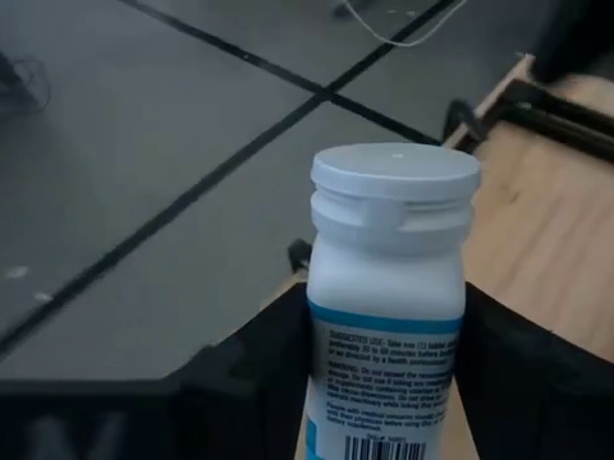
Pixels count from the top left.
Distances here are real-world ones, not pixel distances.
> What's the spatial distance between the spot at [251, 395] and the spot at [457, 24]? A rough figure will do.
roughly 2.68 m
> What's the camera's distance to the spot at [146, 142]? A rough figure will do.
About 1.95 m from the camera.
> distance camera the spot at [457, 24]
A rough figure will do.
Approximately 2.29 m.
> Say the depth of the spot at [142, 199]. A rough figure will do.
Close to 1.73 m.
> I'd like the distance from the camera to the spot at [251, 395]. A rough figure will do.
It's about 0.06 m away.
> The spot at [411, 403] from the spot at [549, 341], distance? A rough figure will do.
Approximately 0.03 m.
